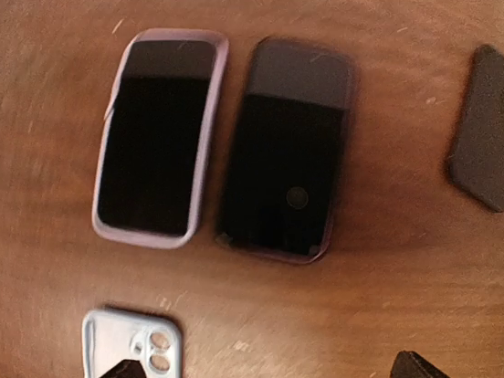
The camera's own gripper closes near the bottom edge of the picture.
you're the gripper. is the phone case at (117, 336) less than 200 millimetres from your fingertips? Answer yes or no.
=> yes
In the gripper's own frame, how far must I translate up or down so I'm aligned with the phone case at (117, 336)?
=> down: 76 millimetres
